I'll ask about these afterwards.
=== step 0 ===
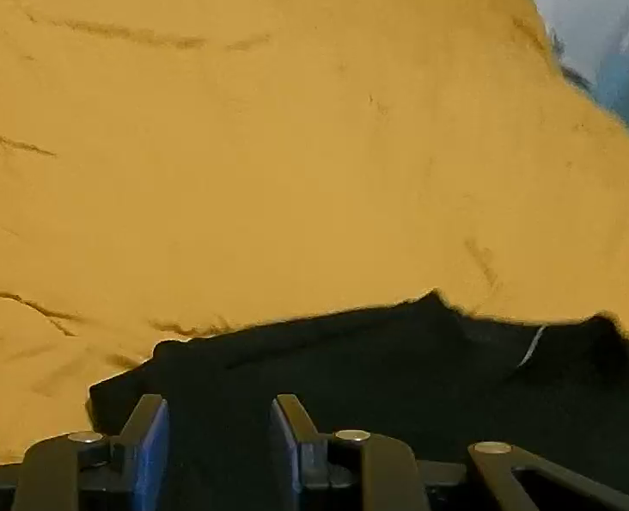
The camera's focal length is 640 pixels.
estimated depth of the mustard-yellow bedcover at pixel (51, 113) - 387 millimetres
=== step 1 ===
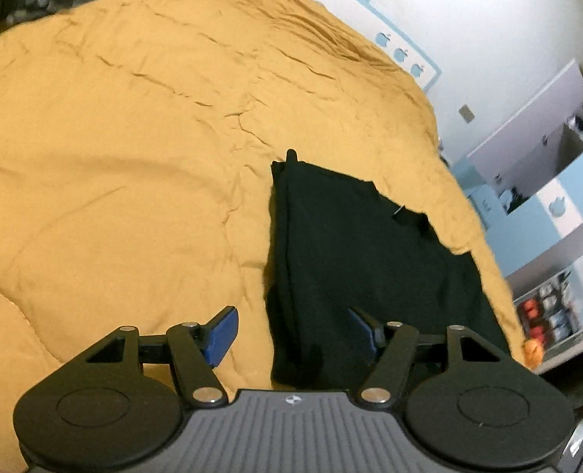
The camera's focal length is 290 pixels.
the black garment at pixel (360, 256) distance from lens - 316 millimetres
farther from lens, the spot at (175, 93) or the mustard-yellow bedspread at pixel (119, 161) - the spot at (175, 93)
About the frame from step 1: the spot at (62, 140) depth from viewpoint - 176 millimetres
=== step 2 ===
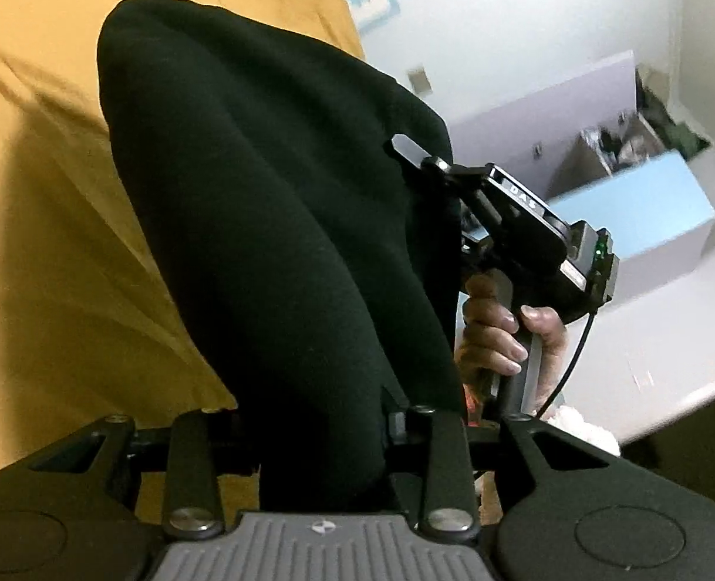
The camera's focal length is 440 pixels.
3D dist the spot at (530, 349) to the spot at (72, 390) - 346 millimetres
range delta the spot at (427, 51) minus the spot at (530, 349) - 1638 millimetres
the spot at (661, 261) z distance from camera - 1735 millimetres
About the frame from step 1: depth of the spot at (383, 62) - 1449 millimetres
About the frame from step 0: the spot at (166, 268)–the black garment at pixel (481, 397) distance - 178 millimetres
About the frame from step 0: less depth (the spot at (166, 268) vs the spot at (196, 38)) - the spot at (166, 268)
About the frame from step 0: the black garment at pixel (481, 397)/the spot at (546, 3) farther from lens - the spot at (546, 3)
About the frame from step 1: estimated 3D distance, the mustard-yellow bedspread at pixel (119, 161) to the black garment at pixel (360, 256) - 266 millimetres
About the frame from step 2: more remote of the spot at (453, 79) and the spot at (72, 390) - the spot at (453, 79)
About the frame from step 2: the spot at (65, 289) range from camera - 228 millimetres
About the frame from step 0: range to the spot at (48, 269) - 287 millimetres
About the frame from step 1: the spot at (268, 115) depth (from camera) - 474 millimetres
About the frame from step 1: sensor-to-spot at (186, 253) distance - 201 millimetres
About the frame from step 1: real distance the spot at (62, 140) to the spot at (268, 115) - 360 millimetres
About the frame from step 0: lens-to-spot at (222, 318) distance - 317 millimetres
